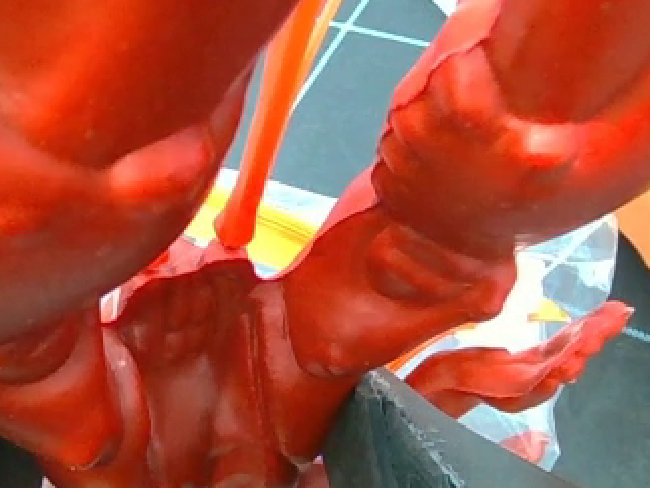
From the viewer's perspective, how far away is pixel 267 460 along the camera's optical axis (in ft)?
0.41

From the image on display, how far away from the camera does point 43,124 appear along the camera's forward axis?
62 mm

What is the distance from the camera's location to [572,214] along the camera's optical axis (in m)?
0.09

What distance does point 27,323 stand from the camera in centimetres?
7.6

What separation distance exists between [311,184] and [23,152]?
12.02 inches

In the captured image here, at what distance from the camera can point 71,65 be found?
59 mm

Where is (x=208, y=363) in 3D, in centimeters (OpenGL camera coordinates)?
(-1.8, -1.9, -12.1)

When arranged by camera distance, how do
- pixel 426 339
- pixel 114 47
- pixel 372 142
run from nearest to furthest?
1. pixel 114 47
2. pixel 426 339
3. pixel 372 142

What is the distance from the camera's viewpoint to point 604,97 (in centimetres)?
8.0

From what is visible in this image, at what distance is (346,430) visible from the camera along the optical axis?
0.418 feet

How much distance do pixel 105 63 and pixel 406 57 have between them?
0.35 metres

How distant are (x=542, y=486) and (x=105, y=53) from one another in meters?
0.06

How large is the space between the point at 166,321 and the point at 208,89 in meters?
0.06

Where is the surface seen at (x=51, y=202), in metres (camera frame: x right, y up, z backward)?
(-0.023, 0.004, -0.065)

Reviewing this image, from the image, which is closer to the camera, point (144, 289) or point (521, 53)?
point (521, 53)

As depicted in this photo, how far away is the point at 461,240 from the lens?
9.6cm

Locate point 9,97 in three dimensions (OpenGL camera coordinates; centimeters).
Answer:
(-2.5, 1.2, -6.0)

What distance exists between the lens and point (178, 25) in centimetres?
6.0

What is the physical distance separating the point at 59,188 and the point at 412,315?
0.06 metres

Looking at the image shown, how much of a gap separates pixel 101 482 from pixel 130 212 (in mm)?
55

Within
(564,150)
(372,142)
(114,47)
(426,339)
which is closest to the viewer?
(114,47)

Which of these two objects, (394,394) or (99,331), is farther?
(394,394)

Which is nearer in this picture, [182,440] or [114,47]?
[114,47]
